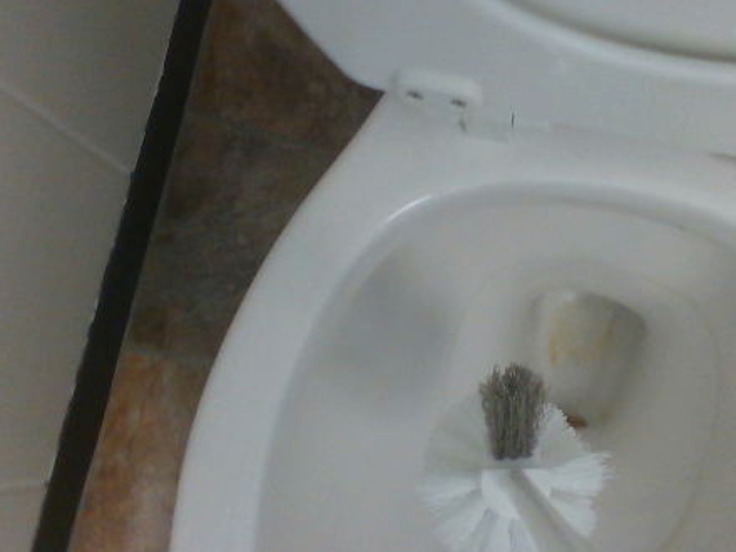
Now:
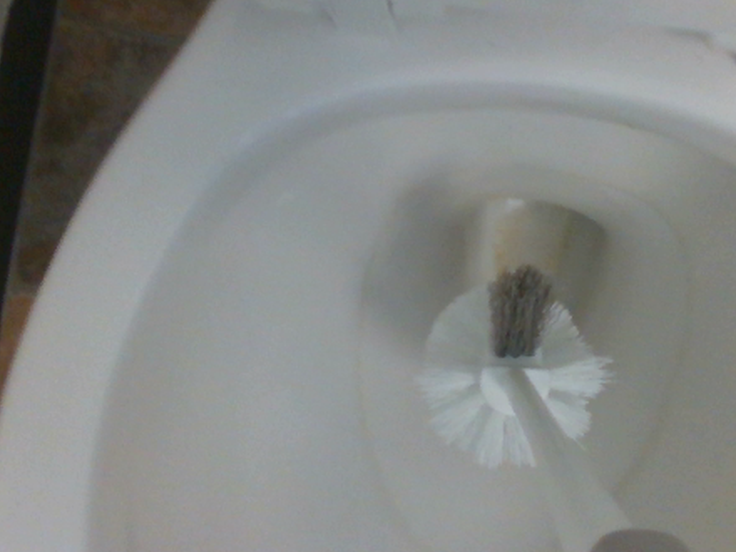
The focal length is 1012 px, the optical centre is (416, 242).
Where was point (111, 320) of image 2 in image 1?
[295, 344]
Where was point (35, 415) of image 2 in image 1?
[231, 417]
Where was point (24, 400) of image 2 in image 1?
[223, 405]
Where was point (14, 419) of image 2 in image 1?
[214, 419]
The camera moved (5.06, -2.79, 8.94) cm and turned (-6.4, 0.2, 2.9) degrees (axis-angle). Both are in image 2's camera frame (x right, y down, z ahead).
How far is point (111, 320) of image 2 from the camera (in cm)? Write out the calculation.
Match in image 1: (295, 344)
Lens distortion: small
Corrected for the turn = (295, 344) rotated by (6.4, -0.2, -2.9) degrees = (295, 237)
Parallax in x = 295 - 111 = 184 px
Pixels from centre = 295 - 416 = -121 px
Depth = (focal length * move right - pixels from centre * move ahead) / parallax = (1012 * 5.06 - (-121) * 8.94) / 184 = (5120.72 - (-1081.74)) / 184 = 6202.46 / 184 = 33.7 cm
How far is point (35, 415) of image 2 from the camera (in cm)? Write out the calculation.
Match in image 1: (231, 417)
Lens distortion: small
Corrected for the turn = (231, 417) rotated by (6.4, -0.2, -2.9) degrees = (236, 311)
Parallax in x = 236 - 35 = 201 px
Pixels from centre = 236 - 416 = -180 px
Depth = (focal length * move right - pixels from centre * move ahead) / parallax = (1012 * 5.06 - (-180) * 8.94) / 201 = (5120.72 - (-1609.2)) / 201 = 6729.92 / 201 = 33.5 cm
